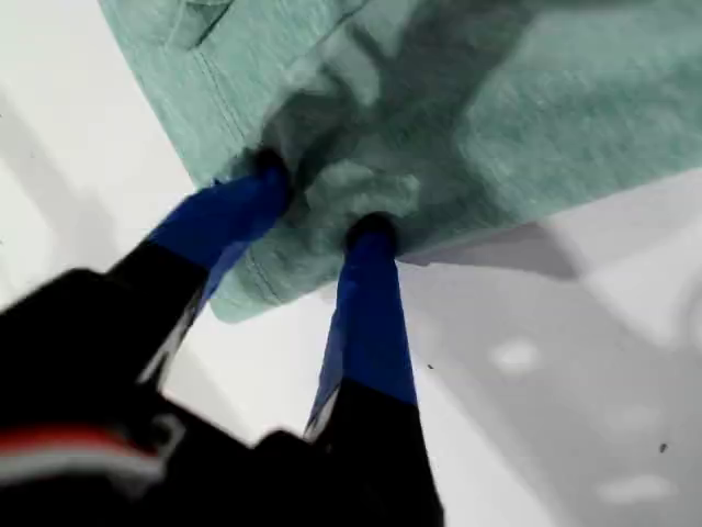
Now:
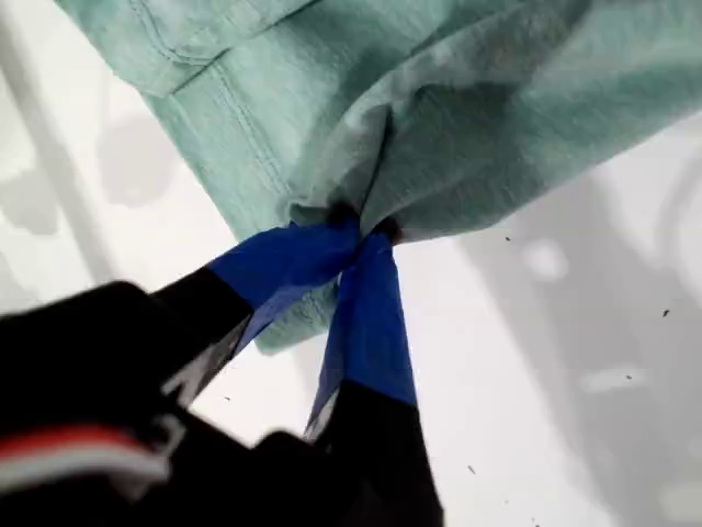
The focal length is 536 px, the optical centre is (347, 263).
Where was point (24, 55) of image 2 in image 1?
out of view
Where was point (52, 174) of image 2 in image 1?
out of view
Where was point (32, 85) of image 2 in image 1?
out of view
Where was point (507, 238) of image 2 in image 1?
hidden
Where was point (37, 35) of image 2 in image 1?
out of view
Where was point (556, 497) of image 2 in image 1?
out of view
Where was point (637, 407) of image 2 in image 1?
out of view
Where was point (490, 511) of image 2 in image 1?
out of view
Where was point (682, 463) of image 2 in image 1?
out of view
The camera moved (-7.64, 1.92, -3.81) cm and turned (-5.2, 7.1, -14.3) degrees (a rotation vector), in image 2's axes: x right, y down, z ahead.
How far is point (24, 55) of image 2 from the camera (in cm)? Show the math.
In image 1: out of view, so can't triangulate
Estimated depth ≈ 29.6 cm
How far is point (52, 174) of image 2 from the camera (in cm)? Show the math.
In image 1: out of view, so can't triangulate
Estimated depth ≈ 33.1 cm
